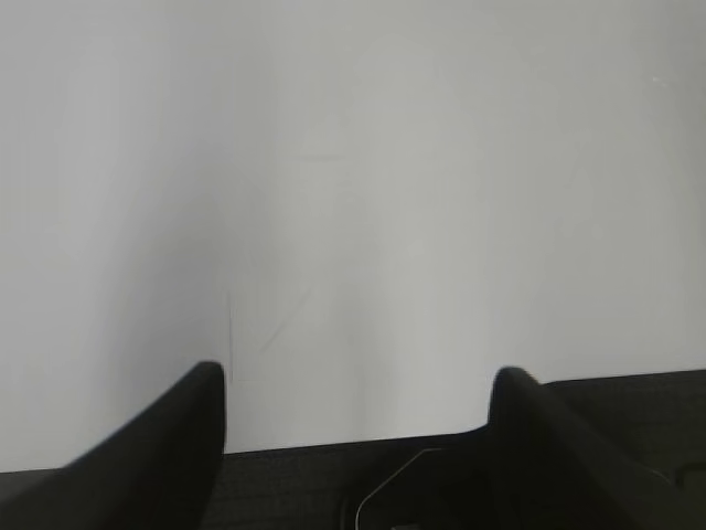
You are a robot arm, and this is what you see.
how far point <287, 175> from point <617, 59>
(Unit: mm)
243
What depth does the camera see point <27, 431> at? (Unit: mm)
305
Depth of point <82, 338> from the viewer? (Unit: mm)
319
